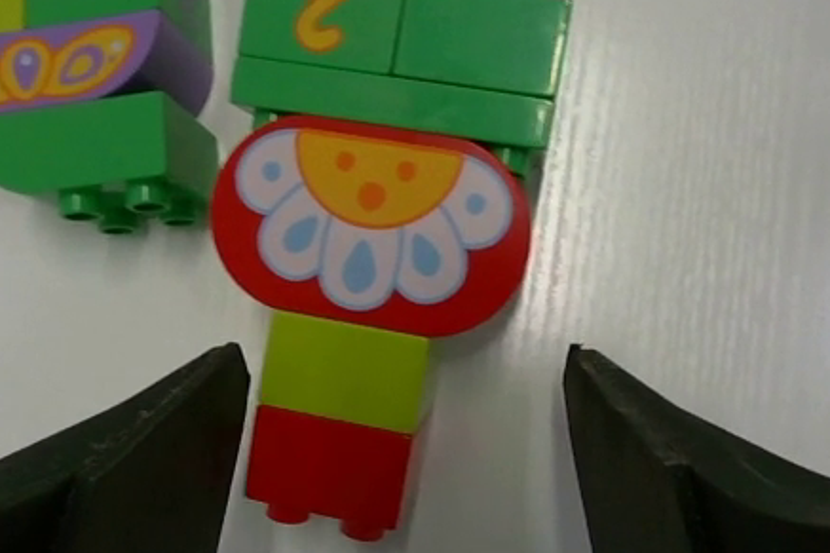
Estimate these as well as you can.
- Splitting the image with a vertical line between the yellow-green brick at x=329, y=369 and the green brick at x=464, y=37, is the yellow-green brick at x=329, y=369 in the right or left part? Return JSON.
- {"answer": "left"}
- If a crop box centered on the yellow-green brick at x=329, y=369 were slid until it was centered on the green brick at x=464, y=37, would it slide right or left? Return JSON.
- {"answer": "right"}
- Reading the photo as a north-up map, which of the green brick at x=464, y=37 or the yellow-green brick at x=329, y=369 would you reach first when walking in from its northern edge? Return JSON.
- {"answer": "the green brick"}
